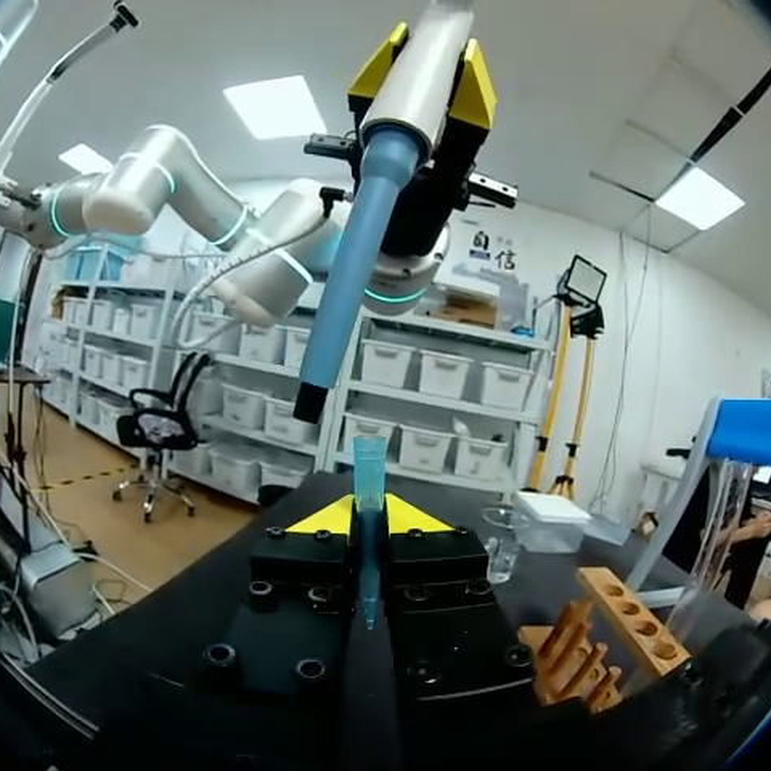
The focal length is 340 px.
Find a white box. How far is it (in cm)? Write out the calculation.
Position in the image: (445, 373)
Edges: (421, 370), (465, 379)
Apparent span = √((465 − 421)² + (379 − 370)²) = 45 px
Real span ≈ 24.9 cm
Distance from the camera = focal length × real span / apparent span = 340 × 24.9 / 45 = 188.1 cm
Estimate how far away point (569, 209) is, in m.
2.176
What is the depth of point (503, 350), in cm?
221.2
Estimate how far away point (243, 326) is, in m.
2.004
